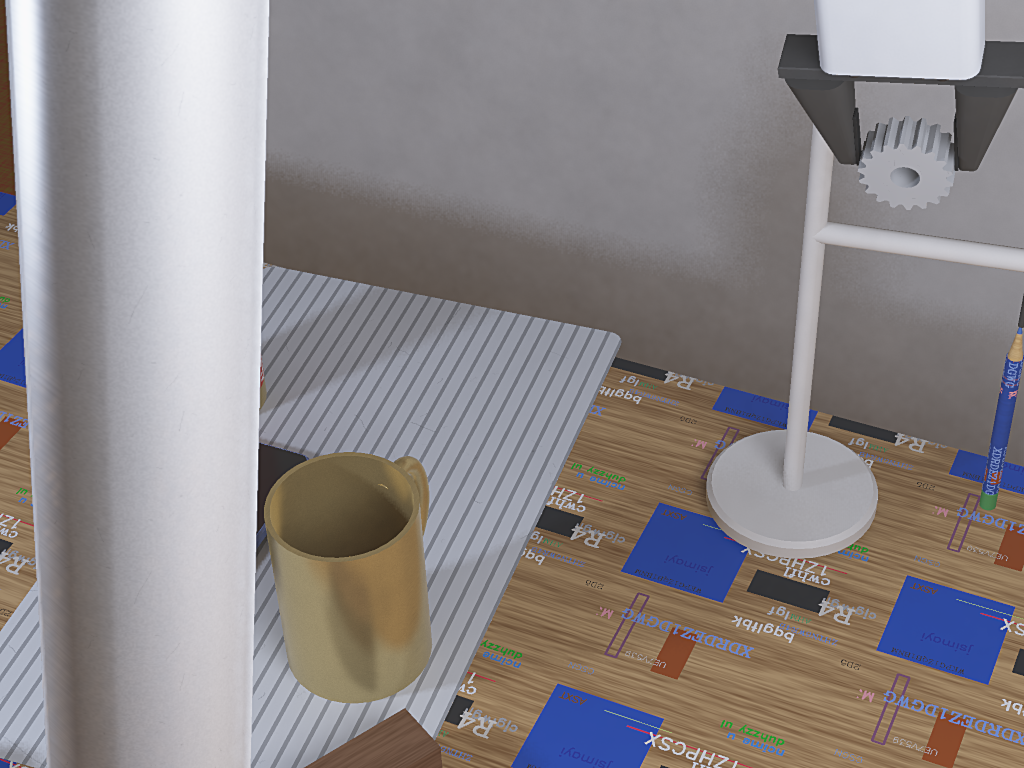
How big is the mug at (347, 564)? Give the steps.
True size ≈ 13.7 cm
Edge pixels: (345, 452), (350, 702)
Apparent size = √((350 − 345)² + (702 − 452)²) = 250 px
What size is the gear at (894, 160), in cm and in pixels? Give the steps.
True size ≈ 3.8 cm
Edge pixels: (861, 155), (954, 169)
Apparent size = √((954 − 861)² + (169 − 155)²) = 94 px
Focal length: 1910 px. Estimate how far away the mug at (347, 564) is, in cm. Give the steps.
Depth = focal length × true size ÷ apparent size = 1910 × 13.7 ÷ 250 = 104.7 cm
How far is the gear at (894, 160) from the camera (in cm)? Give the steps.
Depth = focal length × true size ÷ apparent size = 1910 × 3.8 ÷ 94 = 77.2 cm
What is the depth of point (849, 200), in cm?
148.9
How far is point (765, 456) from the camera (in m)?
1.160
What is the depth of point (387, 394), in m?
1.235
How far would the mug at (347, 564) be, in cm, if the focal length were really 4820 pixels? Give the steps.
Depth = focal length × true size ÷ apparent size = 4820 × 13.7 ÷ 250 = 264.1 cm
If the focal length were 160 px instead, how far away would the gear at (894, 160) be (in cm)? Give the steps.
Depth = focal length × true size ÷ apparent size = 160 × 3.8 ÷ 94 = 6.5 cm
